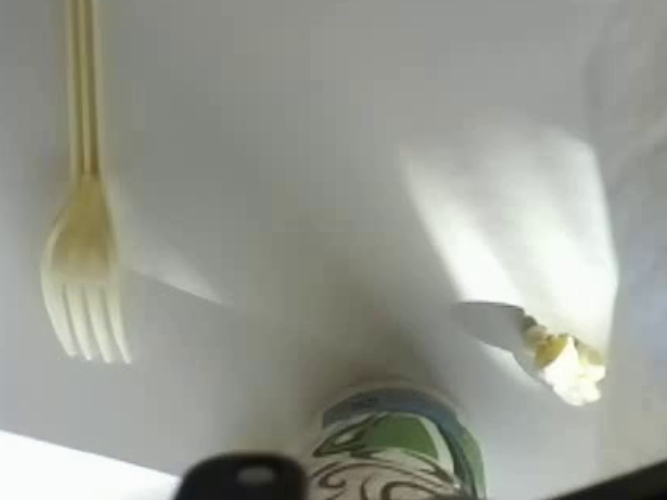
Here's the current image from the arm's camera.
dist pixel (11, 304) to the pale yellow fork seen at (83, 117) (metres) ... 0.071
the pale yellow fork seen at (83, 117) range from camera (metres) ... 0.372
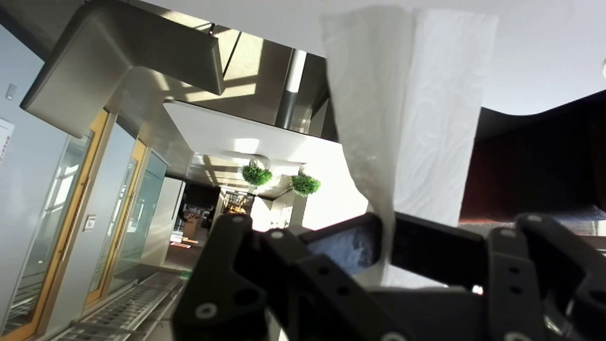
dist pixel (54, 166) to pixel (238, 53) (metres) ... 2.251
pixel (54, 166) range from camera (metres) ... 3.196
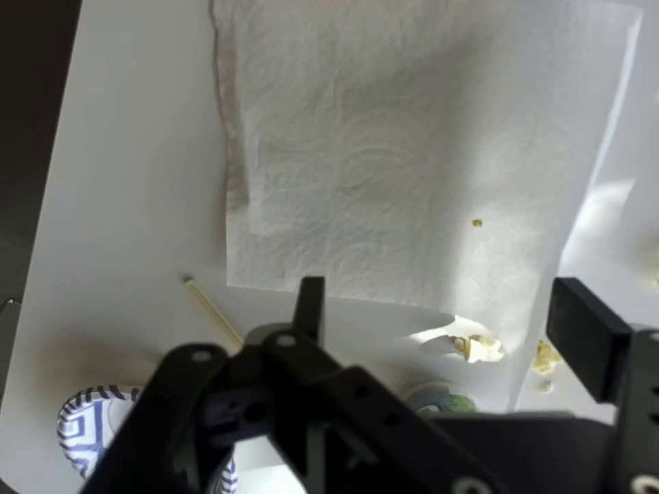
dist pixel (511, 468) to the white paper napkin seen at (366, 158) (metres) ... 0.213
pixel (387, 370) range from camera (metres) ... 0.348
